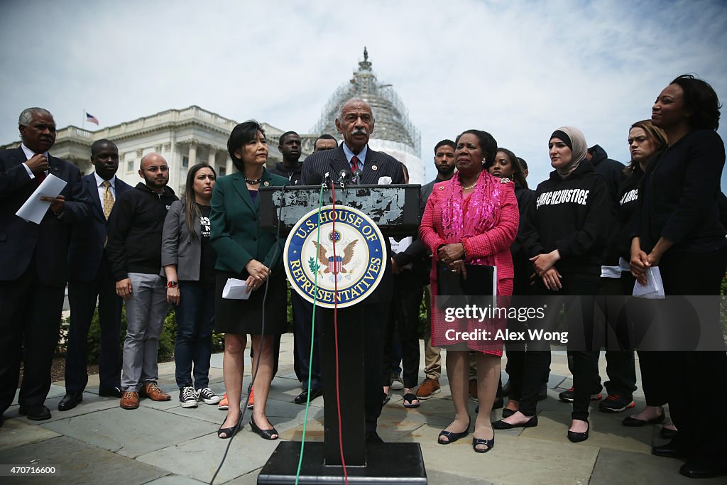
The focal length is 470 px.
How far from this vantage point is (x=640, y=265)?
9.20ft

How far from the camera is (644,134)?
3.52m

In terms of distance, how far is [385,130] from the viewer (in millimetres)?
56125

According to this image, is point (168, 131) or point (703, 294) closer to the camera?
point (703, 294)

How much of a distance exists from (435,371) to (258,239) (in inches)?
91.0

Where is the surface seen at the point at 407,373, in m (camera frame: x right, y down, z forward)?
(0.38, 1.13, 4.03)

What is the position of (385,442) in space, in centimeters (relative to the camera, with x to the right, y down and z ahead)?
(12, 107, 252)

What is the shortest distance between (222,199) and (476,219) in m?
1.70

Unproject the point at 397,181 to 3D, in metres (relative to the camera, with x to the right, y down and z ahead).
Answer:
(0.22, -0.39, 3.03)

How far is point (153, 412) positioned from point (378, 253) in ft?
8.48

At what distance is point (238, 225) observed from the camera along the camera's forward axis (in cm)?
315

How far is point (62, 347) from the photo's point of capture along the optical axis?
6.21 m

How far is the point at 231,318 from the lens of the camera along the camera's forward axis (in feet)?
9.98

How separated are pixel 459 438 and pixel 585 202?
1820mm

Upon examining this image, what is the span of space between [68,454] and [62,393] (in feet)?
5.67

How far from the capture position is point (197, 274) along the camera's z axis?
3945mm

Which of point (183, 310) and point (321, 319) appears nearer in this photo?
point (321, 319)

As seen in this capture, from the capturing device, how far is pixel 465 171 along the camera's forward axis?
3.18 m

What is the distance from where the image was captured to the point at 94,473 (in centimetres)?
237

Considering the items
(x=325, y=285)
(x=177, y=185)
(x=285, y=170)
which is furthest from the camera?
(x=177, y=185)

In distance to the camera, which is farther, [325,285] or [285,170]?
[285,170]

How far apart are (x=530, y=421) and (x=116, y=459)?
2.64 m

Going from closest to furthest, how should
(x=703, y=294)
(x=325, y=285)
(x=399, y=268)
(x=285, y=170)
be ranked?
1. (x=325, y=285)
2. (x=703, y=294)
3. (x=399, y=268)
4. (x=285, y=170)
